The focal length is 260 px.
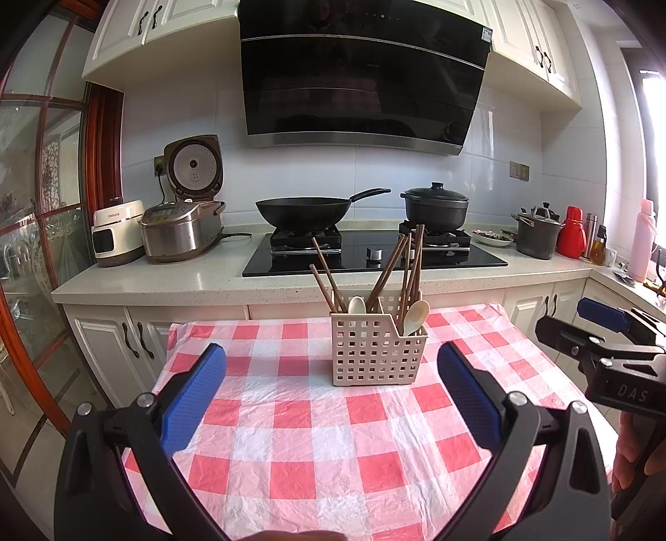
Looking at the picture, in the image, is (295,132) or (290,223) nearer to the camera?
(290,223)

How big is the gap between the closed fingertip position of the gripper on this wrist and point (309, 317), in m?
0.48

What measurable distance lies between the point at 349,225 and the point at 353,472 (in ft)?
3.16

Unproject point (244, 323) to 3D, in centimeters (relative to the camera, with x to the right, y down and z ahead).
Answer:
(-20.9, 11.9, 58.3)

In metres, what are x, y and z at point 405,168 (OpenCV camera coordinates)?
(0.330, -0.473, 1.058)

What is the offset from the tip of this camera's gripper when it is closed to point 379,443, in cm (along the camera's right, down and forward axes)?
(6.6, 19.8, 16.2)

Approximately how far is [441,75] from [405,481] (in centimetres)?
113.4

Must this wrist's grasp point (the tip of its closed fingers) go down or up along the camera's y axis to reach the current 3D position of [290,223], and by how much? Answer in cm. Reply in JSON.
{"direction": "up", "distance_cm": 18.2}

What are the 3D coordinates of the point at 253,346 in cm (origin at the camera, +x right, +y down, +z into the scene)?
(-16.2, 15.1, 50.2)

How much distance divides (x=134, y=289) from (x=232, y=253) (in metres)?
0.34

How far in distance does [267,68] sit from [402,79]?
0.47 m

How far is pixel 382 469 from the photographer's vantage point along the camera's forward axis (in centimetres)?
25.4

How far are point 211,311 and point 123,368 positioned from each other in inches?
19.23

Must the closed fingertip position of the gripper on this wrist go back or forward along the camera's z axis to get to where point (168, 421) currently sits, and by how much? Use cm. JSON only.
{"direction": "back", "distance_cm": 7.4}

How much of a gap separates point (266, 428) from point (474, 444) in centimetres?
30.5

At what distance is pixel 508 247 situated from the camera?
2.948 ft

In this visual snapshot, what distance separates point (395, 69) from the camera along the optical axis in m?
0.67

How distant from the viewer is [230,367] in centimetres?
43.6

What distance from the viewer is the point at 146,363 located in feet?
2.04

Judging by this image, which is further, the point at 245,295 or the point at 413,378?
the point at 245,295

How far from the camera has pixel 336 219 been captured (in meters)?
0.78

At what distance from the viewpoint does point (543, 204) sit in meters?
0.91

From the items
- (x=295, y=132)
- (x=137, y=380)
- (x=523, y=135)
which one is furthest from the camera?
(x=523, y=135)

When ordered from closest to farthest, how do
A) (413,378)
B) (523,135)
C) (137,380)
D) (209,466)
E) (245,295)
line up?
(209,466) < (413,378) < (245,295) < (137,380) < (523,135)

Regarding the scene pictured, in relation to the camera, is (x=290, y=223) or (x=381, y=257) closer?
(x=381, y=257)

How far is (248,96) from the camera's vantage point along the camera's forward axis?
71.4 centimetres

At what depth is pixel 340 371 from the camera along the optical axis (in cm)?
39.0
